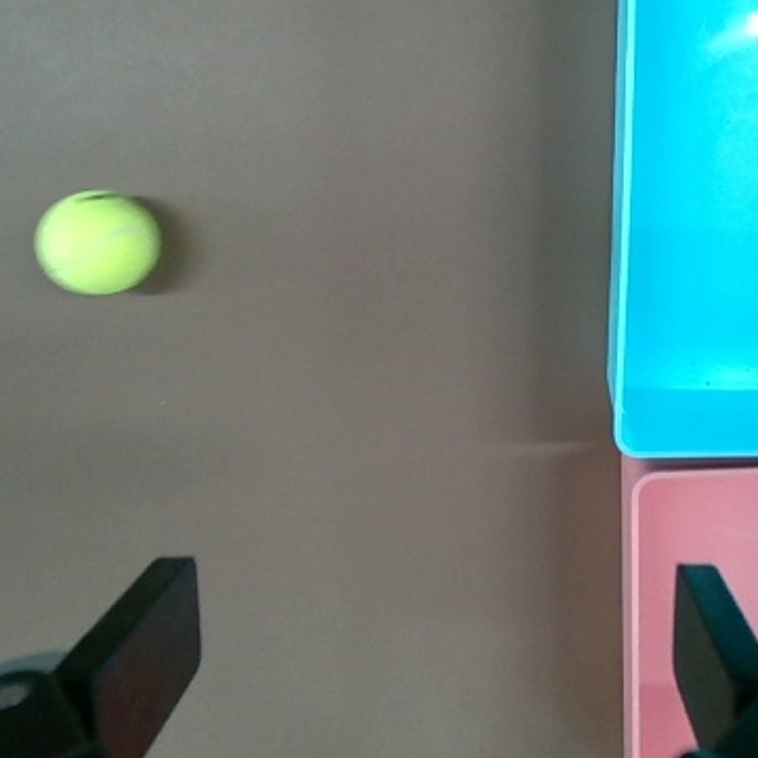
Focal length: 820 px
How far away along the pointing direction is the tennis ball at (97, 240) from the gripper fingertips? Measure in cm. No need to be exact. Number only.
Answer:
35
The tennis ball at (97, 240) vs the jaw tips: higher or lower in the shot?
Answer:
higher
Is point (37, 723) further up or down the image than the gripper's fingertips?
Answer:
down
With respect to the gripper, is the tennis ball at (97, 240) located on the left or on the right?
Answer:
left
